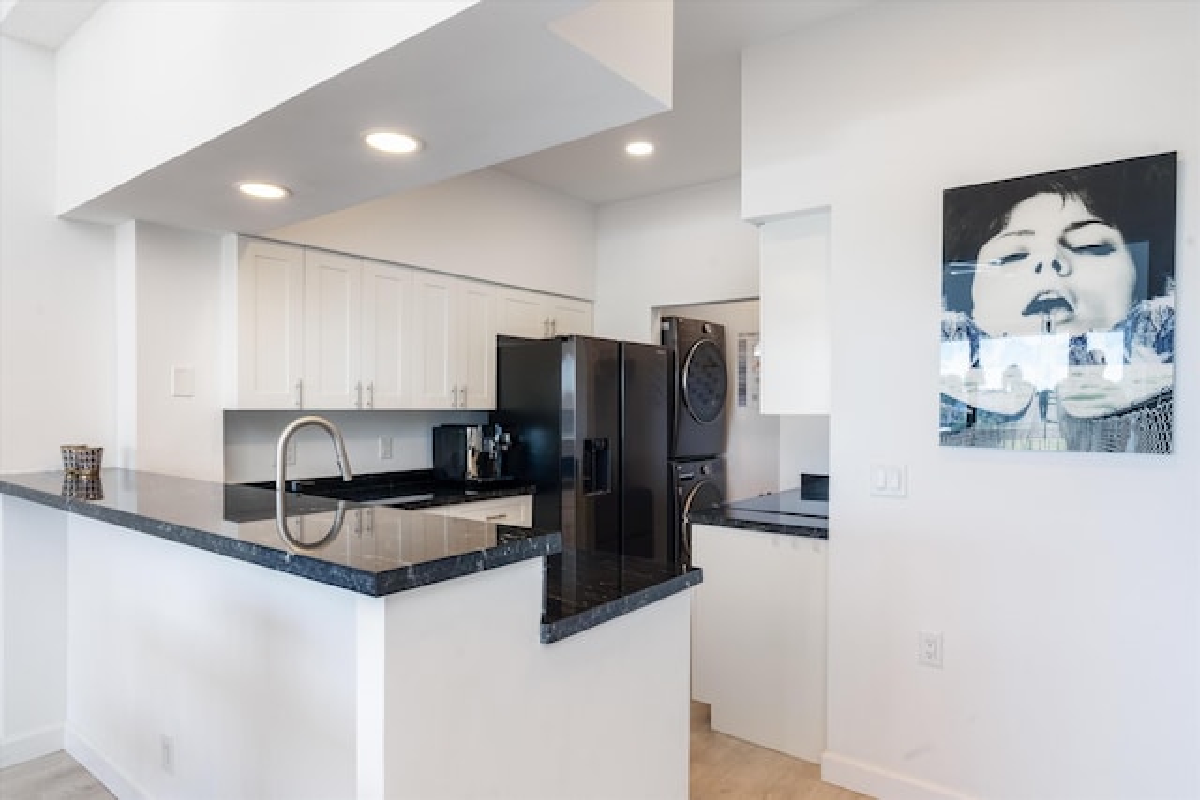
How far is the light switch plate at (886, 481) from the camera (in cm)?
229.3
